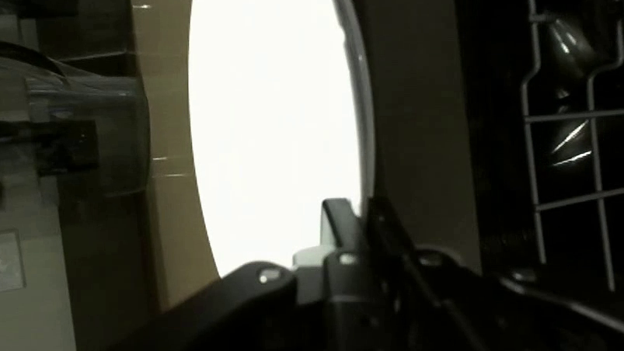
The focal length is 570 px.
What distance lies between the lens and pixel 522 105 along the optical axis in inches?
14.48

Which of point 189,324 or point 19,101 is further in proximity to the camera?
point 19,101

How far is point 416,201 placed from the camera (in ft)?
0.73

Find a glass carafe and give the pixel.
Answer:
(14,130)

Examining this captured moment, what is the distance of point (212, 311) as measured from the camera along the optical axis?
0.11 meters

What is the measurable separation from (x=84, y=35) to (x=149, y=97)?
13.3 cm

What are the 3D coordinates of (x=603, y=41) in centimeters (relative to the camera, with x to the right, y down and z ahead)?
(18.1, -8.4, 37.6)

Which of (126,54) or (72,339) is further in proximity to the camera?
(72,339)

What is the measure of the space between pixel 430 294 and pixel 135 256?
72.4cm

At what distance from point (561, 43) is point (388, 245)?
0.28 m

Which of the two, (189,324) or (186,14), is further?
(186,14)

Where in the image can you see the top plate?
(270, 75)

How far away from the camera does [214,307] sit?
0.354ft

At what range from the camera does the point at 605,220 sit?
40.1 cm

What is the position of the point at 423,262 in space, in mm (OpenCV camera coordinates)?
(25, 20, 134)

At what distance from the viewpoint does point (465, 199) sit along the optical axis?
0.763 ft

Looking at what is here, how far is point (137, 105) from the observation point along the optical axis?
0.63 metres

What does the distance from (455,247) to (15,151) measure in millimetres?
532

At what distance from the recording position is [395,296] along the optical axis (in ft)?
0.48
